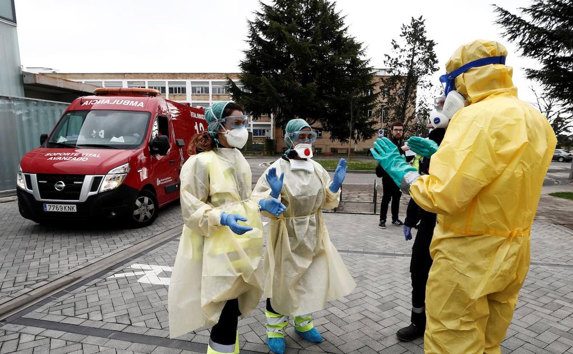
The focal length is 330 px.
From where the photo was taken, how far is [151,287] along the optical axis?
4.03m

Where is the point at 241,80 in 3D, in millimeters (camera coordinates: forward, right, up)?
(29266, -3918, 8459)

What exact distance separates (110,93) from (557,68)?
17582 millimetres

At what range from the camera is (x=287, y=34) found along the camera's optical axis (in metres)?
27.2

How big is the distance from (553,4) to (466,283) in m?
18.3

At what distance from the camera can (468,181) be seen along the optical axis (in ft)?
5.15

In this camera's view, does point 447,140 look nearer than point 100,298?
Yes

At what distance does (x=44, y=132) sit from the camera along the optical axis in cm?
1101

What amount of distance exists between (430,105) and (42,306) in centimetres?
2485

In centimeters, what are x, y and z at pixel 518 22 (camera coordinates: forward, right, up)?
(1545, 1073, 712)

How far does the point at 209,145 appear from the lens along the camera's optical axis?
2.44 meters

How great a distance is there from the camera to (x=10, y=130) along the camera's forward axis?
9906 mm

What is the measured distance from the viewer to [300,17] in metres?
29.2

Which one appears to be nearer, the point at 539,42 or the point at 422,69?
the point at 539,42

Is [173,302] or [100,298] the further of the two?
[100,298]

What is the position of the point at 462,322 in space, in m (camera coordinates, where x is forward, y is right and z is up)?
(1.75, 0.92, -0.77)

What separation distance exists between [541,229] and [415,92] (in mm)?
20870

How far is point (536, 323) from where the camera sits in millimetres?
3268

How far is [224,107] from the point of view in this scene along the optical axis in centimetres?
254

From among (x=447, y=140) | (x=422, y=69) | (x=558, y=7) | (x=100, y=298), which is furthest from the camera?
(x=422, y=69)

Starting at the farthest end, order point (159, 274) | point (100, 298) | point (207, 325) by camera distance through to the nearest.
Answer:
point (159, 274)
point (100, 298)
point (207, 325)

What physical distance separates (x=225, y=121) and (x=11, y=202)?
9.71m

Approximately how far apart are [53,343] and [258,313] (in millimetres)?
1818
